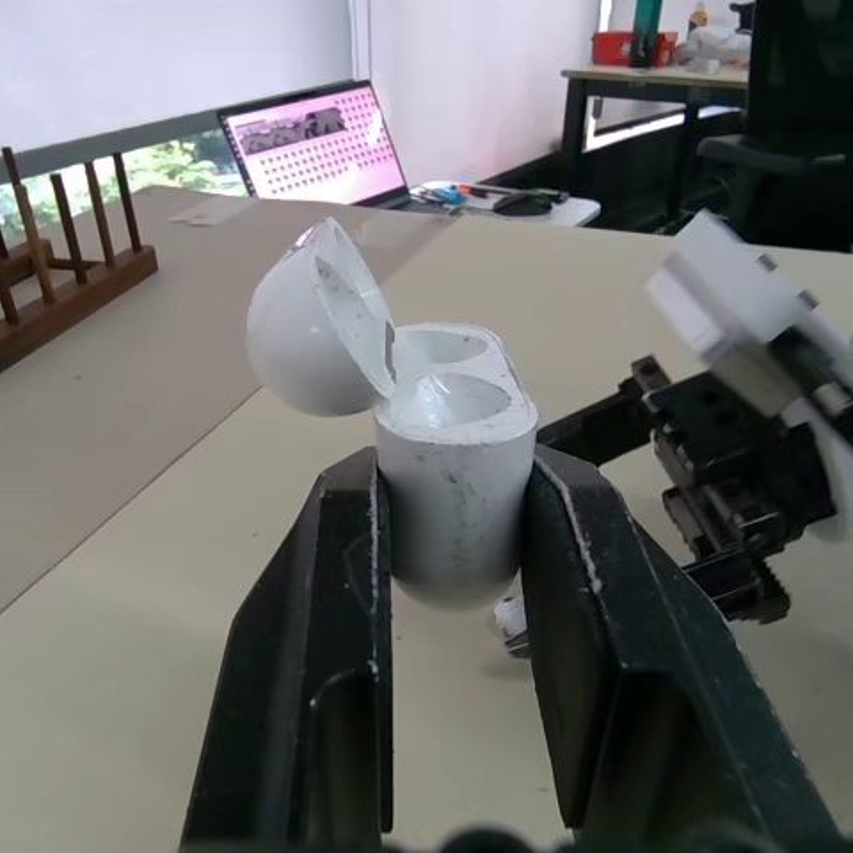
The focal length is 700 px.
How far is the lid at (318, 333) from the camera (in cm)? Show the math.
Real size: about 2.1 cm
Edges: (281, 258), (357, 411)
Size in the image = sqrt((357 - 281)^2 + (411 - 258)^2) = 171 px
Depth = focal length * real size / size in the image = 700 * 2.1 / 171 = 8.6 cm
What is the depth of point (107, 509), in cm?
30.3
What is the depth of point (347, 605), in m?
0.065
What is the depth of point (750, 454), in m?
0.197
